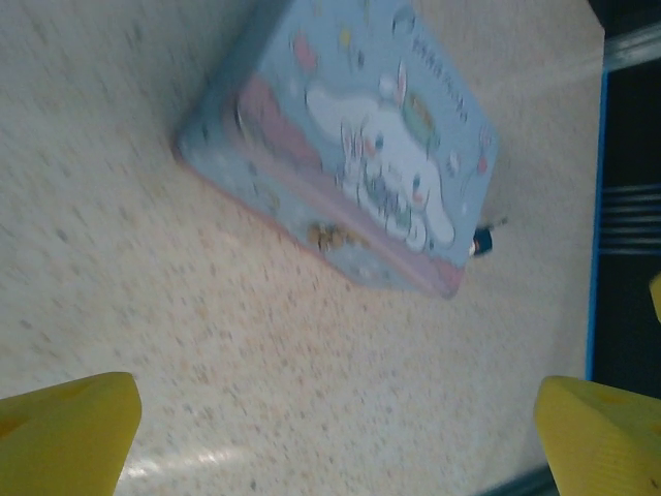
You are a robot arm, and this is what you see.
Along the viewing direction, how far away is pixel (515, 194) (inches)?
18.5 in or so.
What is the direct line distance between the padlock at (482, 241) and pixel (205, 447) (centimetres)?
The distance is about 30.6 cm.
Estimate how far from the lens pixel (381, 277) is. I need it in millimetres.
About 252 mm.
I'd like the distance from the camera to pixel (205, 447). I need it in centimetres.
21.9 cm.
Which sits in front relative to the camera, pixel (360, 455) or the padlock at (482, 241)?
Pixel (360, 455), I think.
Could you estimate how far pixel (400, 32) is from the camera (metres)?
About 0.211 m from the camera.
